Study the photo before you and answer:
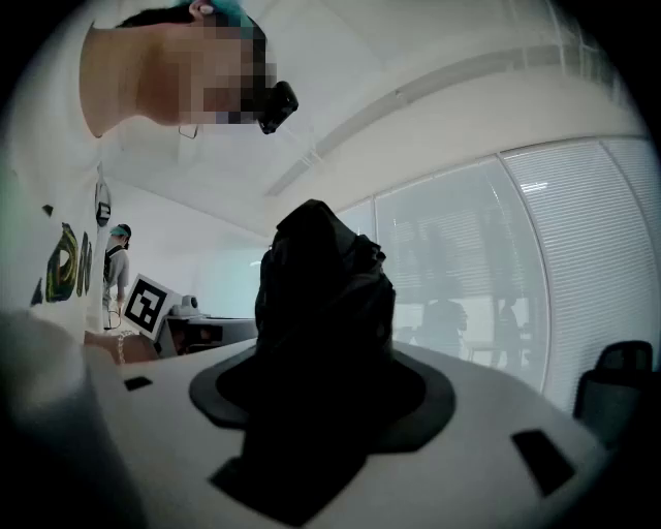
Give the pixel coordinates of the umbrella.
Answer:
(322, 301)

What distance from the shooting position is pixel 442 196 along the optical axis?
967 mm

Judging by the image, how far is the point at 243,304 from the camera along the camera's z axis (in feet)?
7.374

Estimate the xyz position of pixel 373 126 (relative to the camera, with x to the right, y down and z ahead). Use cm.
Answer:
(56.4, -180.3, 164.4)

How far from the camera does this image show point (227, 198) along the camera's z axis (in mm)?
2354

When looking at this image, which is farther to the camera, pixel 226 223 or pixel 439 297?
pixel 226 223

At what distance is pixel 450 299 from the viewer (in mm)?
806

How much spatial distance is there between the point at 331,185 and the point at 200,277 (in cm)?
223.9

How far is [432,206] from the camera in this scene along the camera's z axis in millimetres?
1012

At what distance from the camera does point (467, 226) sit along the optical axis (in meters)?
0.819

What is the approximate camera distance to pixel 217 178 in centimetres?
214.9

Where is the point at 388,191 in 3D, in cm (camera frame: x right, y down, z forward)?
(52.7, -64.4, 129.8)

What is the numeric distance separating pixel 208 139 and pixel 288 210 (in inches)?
64.66

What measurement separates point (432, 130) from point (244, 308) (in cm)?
331.1

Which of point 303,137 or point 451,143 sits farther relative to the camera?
point 303,137

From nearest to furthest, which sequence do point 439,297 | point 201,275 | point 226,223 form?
point 439,297 → point 201,275 → point 226,223

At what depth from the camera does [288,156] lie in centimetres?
206.1

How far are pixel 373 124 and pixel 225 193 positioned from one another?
8.573 feet
